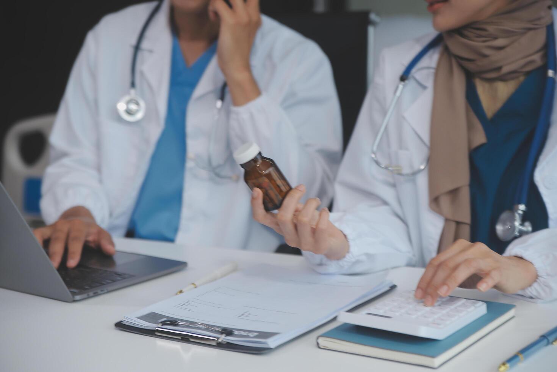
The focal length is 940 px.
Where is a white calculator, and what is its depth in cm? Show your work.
Pixel: (418, 315)
Endpoints: (337, 317), (485, 312)
Size in the image = √((485 − 337)² + (317 − 312)²) = 148 px
Physical size ≈ 15.7 cm
Distance from the camera = focal length × physical size / size in the image = 940 × 15.7 / 148 = 99.7 cm
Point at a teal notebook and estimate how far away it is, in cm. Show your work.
Pixel: (413, 343)
Endpoints: (322, 348), (514, 314)
Size in the image = √((514 − 322)² + (348 − 314)²) = 195 px
Physical size ≈ 20.0 cm
Distance from the camera = focal length × physical size / size in the image = 940 × 20.0 / 195 = 96.4 cm
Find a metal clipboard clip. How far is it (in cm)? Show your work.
Pixel: (191, 334)
Endpoints: (156, 327), (230, 334)
Size in the image = √((230 − 156)² + (334 − 327)²) = 74 px
Physical size ≈ 8.0 cm
Distance from the camera = focal length × physical size / size in the image = 940 × 8.0 / 74 = 101.6 cm
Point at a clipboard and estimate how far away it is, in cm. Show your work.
Pixel: (219, 333)
Endpoints: (118, 329), (395, 286)
Size in the image = √((395 − 118)² + (329 − 286)²) = 280 px
Physical size ≈ 29.7 cm
Distance from the camera = focal length × physical size / size in the image = 940 × 29.7 / 280 = 99.7 cm
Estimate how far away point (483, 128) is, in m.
1.422
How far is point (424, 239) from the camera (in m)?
1.434
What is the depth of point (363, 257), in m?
1.288
